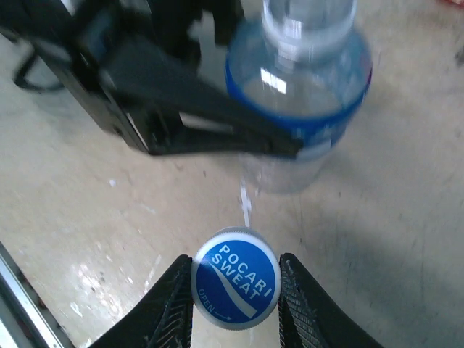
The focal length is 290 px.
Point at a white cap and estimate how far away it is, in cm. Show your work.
Location: (235, 270)
Endpoints: (202, 246), (269, 313)
Apparent span = √((269 - 202)² + (313 - 246)²) = 95 px
Actual span ≈ 2.9 cm
Depth = focal length · actual span / apparent span = 290 · 2.9 / 95 = 8.9 cm
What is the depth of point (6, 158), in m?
0.245
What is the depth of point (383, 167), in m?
0.222
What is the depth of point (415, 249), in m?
0.199
